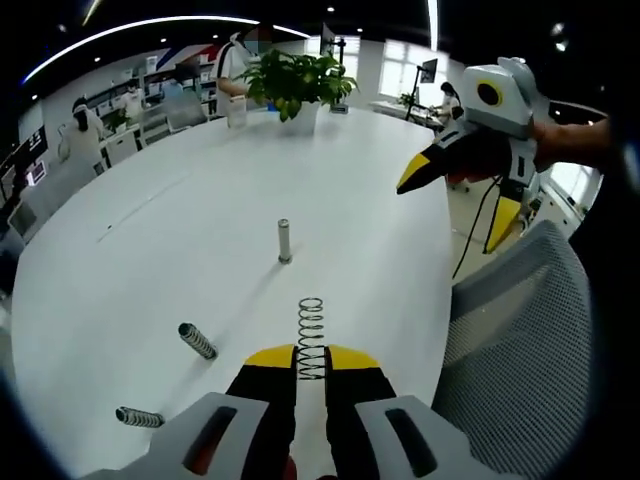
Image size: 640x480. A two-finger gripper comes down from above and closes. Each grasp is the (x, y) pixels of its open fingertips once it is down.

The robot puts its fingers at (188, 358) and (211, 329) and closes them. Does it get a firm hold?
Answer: Yes

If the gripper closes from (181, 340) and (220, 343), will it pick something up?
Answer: Yes

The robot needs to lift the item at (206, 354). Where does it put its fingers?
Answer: [[189, 374], [210, 314]]

